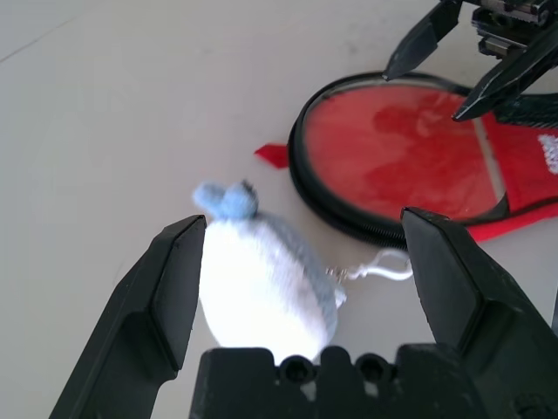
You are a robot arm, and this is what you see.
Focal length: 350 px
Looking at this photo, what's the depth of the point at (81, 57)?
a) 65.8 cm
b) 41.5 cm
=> b)
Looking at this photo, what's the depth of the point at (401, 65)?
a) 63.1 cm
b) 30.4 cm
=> b)
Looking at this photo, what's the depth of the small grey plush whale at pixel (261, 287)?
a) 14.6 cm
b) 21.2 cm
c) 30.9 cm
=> a)
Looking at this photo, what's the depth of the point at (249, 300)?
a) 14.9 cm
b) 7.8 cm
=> a)
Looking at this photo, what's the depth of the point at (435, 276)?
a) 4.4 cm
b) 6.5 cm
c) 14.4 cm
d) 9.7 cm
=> d)
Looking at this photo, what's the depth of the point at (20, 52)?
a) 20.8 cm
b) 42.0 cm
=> b)
